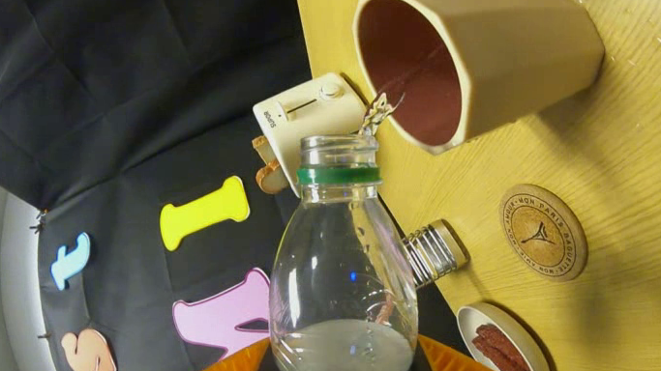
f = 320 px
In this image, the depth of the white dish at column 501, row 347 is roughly 303 mm.
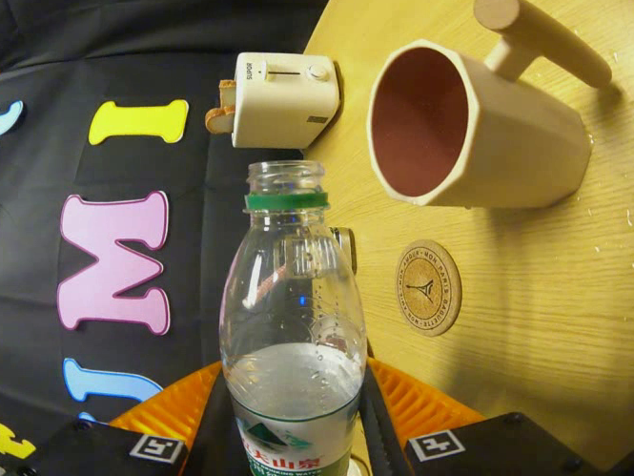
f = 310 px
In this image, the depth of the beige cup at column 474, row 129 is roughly 99 mm.
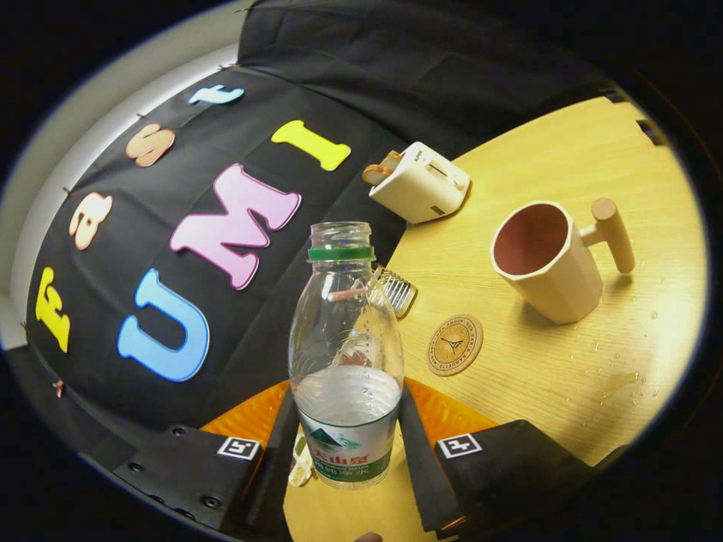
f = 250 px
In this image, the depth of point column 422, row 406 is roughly 101 mm.
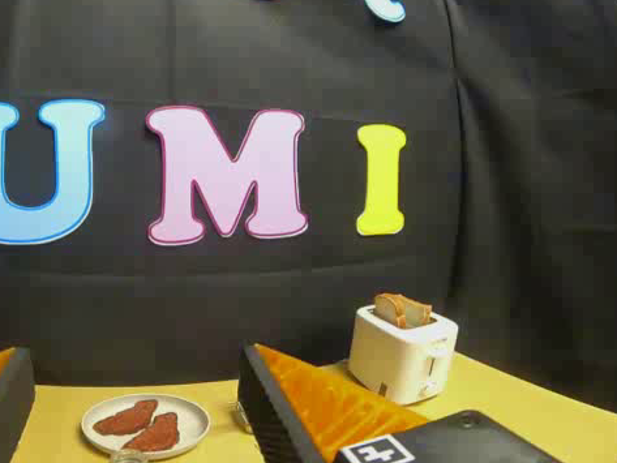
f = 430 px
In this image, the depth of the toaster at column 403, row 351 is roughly 686 mm.
